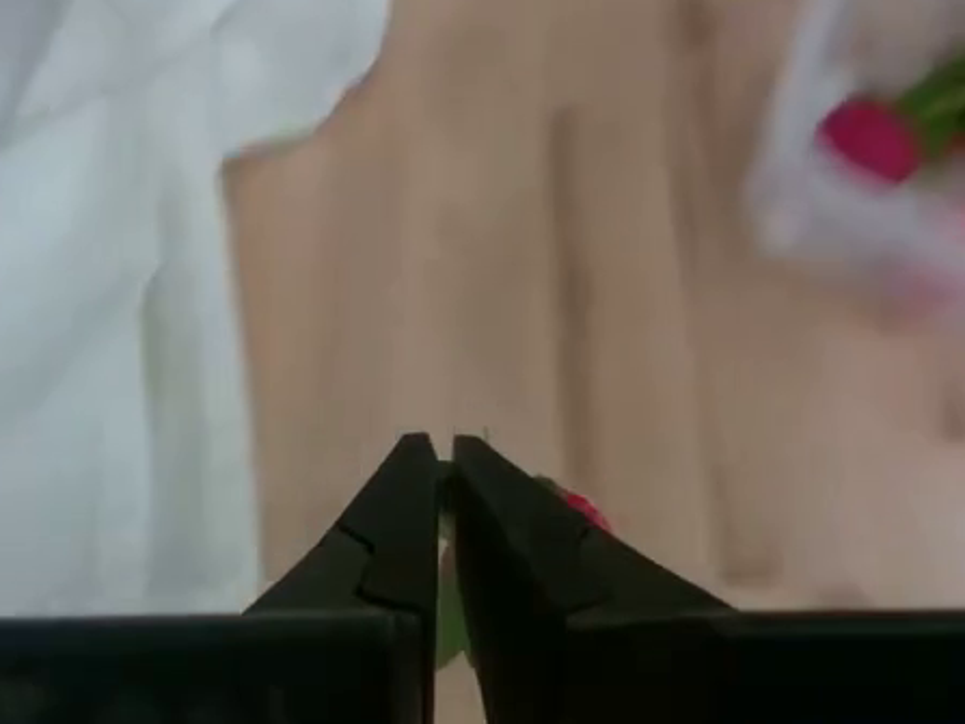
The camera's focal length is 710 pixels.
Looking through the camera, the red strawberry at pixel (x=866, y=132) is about 216mm away.
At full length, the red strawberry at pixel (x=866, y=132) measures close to 31mm.
